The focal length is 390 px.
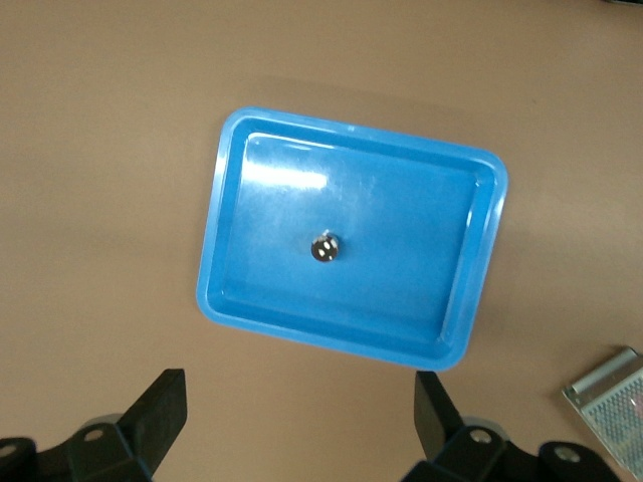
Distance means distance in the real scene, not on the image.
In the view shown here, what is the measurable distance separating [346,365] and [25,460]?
43.4 centimetres

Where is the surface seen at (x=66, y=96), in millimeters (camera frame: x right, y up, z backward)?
(-326, 188, -488)

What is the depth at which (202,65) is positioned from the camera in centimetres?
47.1

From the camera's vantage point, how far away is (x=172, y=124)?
0.483 m

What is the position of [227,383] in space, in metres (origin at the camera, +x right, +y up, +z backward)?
(-0.130, -0.185, -0.521)

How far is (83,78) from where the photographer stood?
0.483m

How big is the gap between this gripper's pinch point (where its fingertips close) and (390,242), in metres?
0.337

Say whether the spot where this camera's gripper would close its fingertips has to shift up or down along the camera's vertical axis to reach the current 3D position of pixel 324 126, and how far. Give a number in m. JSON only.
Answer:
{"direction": "up", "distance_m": 0.198}

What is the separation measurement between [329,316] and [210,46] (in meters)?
0.363

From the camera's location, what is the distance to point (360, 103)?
464 mm

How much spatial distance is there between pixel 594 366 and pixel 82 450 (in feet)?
1.847

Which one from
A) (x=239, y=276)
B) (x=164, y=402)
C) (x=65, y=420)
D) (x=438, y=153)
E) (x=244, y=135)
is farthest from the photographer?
(x=65, y=420)

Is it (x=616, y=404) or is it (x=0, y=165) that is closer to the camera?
(x=616, y=404)

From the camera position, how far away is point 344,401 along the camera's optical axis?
0.512 meters

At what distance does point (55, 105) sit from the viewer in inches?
19.30

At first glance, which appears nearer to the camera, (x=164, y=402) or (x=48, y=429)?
(x=164, y=402)

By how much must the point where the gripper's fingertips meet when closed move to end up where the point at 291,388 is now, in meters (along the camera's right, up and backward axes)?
(-0.033, -0.127, -0.351)

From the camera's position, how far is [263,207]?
1.600 feet

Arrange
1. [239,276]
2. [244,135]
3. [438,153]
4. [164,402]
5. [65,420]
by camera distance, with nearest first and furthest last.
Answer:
[164,402] < [438,153] < [244,135] < [239,276] < [65,420]

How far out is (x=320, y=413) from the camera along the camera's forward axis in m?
0.517

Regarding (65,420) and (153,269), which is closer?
(153,269)

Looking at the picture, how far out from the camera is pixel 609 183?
454 millimetres

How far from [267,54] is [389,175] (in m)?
0.205

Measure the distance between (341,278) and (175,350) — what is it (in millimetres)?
244

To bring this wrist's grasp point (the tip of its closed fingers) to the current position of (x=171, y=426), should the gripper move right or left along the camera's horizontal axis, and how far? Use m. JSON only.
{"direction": "left", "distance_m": 0.044}

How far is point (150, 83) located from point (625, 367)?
2.195ft

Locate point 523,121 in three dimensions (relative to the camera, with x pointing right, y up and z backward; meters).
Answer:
(0.233, 0.146, -0.453)
